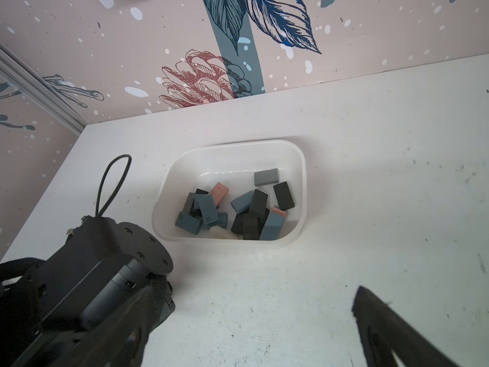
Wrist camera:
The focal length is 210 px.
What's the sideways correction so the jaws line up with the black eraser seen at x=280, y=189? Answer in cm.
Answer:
4.8 right
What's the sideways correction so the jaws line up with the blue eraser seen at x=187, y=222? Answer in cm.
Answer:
11.8 left
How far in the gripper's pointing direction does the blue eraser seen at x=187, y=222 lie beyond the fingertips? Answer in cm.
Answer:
23.6
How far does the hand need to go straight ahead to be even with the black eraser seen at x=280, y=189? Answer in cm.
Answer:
25.7
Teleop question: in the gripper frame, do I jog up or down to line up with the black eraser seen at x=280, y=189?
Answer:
down
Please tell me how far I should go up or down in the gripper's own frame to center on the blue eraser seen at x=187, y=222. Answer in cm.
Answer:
13.7 down
